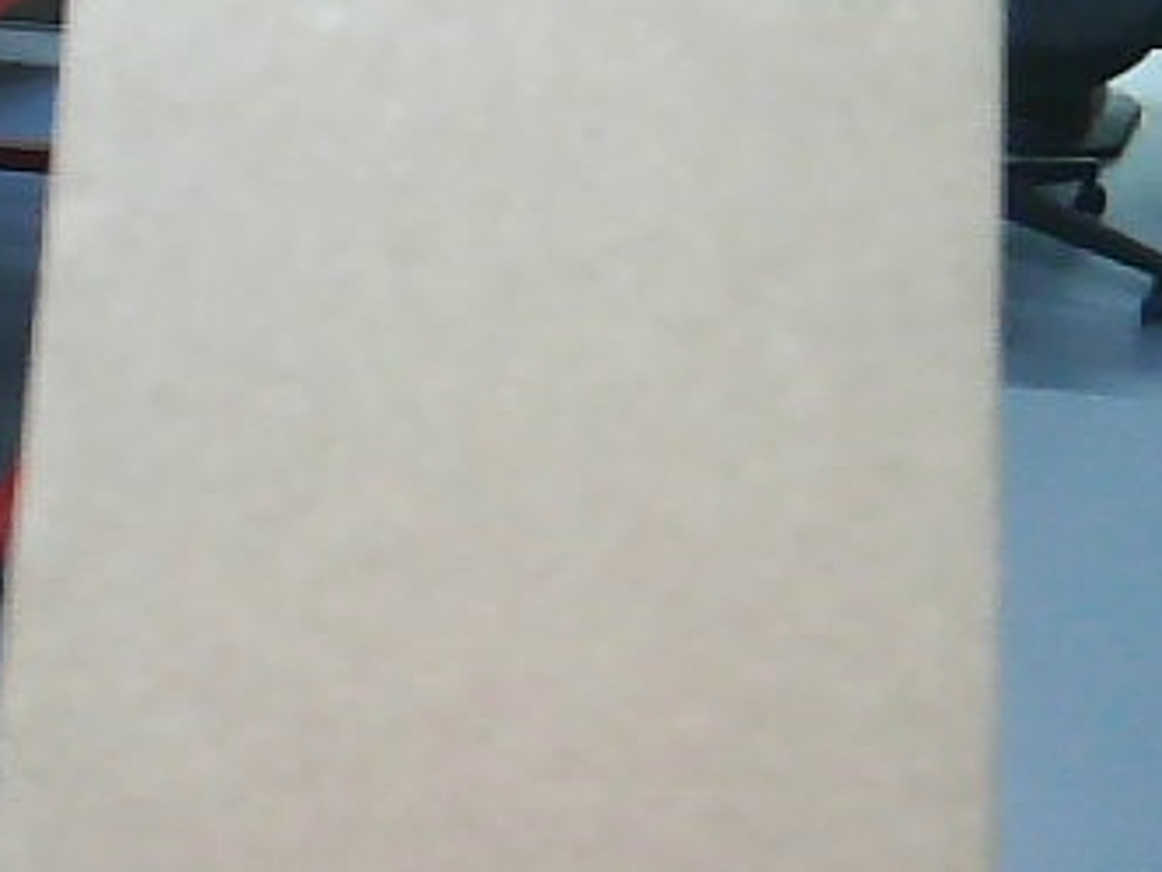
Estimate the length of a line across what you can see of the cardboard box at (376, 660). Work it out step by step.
Physical span: about 5.0 cm
Edge pixels: (0, 658), (994, 665)
Apparent span = sqrt((994 - 0)^2 + (665 - 658)^2) = 994 px
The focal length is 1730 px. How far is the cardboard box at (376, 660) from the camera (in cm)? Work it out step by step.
Distance from the camera = focal length * physical span / apparent span = 1730 * 5.0 / 994 = 8.7 cm
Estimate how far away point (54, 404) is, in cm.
8.8
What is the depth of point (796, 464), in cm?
9.1
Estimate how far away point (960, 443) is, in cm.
9.0
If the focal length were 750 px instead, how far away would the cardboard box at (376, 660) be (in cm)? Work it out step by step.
Distance from the camera = focal length * physical span / apparent span = 750 * 5.0 / 994 = 3.8 cm
